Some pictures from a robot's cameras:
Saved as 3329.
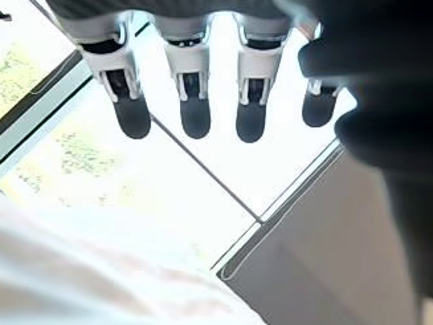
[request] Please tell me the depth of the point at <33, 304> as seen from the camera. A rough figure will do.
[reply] 16 cm
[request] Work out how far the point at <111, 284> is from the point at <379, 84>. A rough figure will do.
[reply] 17 cm
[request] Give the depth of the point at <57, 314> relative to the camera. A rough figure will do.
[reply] 16 cm
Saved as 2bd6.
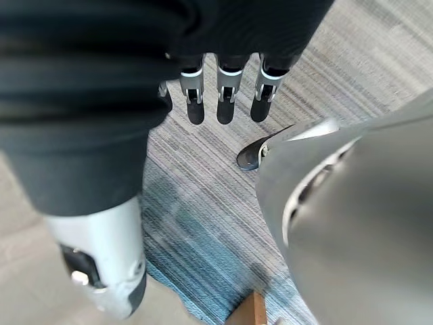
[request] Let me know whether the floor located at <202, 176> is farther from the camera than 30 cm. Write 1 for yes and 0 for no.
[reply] 1
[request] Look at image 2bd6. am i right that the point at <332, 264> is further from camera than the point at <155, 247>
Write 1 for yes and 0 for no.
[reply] 0
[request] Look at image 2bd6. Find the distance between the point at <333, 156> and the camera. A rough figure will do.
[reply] 14 cm
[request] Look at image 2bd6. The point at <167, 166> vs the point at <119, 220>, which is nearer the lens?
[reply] The point at <119, 220>
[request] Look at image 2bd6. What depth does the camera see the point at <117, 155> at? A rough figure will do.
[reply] 6 cm
